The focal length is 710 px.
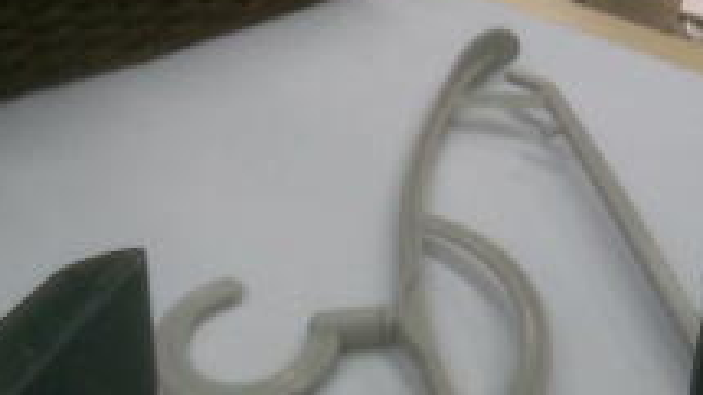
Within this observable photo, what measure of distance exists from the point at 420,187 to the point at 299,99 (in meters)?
0.110

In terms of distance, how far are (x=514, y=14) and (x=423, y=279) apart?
0.958 ft

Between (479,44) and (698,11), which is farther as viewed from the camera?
(698,11)

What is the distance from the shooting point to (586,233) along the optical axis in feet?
0.974

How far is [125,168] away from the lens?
333mm

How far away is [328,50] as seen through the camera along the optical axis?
0.443 m

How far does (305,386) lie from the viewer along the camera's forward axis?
22.3cm

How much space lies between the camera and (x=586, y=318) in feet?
0.839

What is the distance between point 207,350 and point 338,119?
167 millimetres

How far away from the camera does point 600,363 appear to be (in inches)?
9.38

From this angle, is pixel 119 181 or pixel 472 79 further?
pixel 472 79

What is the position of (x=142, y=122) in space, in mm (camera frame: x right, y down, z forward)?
(-107, -38, 367)

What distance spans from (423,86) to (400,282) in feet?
0.569

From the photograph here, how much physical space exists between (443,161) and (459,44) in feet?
0.464

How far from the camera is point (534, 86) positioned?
14.49 inches

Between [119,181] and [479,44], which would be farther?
[479,44]

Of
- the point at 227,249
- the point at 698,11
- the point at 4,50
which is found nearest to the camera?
the point at 227,249

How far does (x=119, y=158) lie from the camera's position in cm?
34.0

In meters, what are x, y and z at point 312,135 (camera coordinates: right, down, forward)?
(-0.019, -0.031, 0.360)

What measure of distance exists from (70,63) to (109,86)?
0.077 feet

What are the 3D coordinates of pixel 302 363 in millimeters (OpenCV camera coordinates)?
(-16, 54, 227)

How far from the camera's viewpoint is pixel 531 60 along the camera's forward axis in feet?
1.431

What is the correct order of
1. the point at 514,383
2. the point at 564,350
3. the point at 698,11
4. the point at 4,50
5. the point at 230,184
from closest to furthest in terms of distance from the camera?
the point at 514,383 < the point at 564,350 < the point at 230,184 < the point at 4,50 < the point at 698,11
